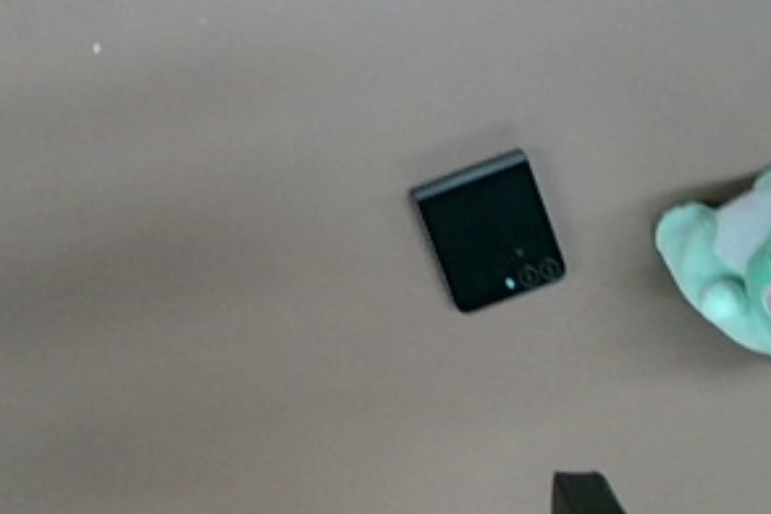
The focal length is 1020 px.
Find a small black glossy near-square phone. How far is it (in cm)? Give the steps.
Position in the image: (499, 253)
Edges: (466, 168), (513, 295)
Apparent size = √((513 − 466)² + (295 − 168)²) = 135 px
Real size ≈ 8.6 cm
Distance = focal length × real size / apparent size = 1020 × 8.6 / 135 = 65.0 cm
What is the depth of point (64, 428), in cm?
63.7
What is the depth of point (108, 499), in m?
0.646
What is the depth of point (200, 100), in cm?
60.1
